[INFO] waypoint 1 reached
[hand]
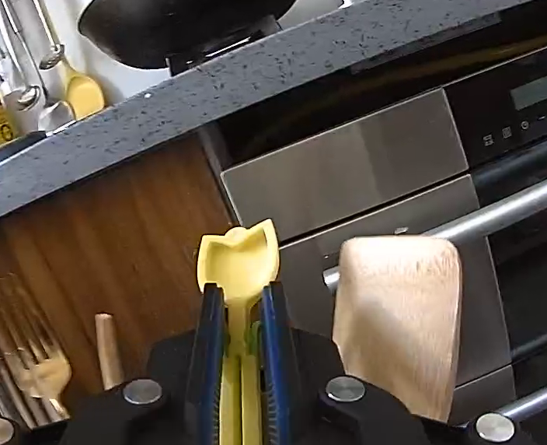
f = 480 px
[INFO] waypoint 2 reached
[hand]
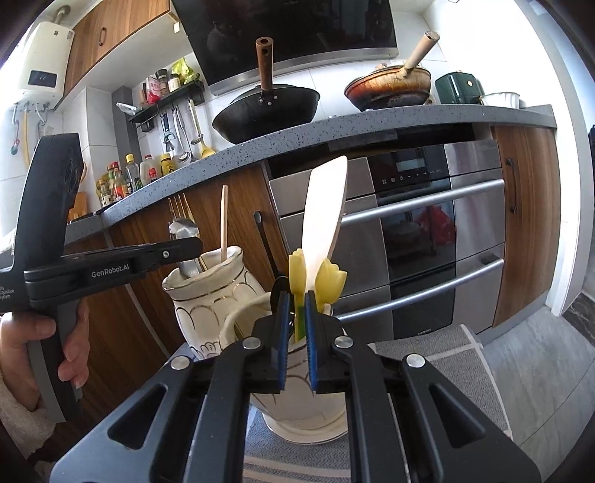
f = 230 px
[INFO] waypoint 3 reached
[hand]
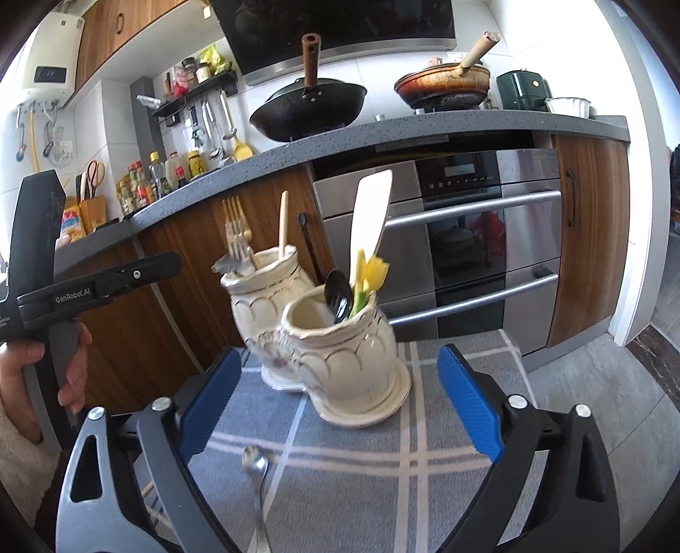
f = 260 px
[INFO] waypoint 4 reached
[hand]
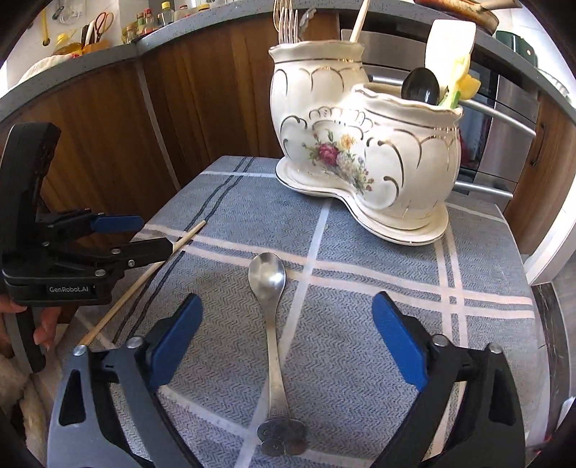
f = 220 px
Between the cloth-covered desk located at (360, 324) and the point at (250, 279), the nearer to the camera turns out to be the cloth-covered desk located at (360, 324).
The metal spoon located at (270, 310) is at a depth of 14.4 cm.
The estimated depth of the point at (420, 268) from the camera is 15.3 cm.
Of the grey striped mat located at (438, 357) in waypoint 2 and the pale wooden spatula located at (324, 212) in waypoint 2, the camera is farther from the grey striped mat.
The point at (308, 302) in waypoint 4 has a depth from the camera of 14.7 cm.
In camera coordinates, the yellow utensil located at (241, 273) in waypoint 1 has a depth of 13.3 cm.
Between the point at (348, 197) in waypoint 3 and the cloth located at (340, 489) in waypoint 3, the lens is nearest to the cloth located at (340, 489) in waypoint 3.
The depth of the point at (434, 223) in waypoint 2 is 44.1 cm.
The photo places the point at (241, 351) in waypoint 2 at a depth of 7.4 cm.
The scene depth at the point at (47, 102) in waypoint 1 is 90.7 cm.
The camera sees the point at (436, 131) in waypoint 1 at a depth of 37.5 cm.
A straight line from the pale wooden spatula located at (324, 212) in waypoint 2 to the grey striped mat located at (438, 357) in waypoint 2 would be 19.1 cm long.
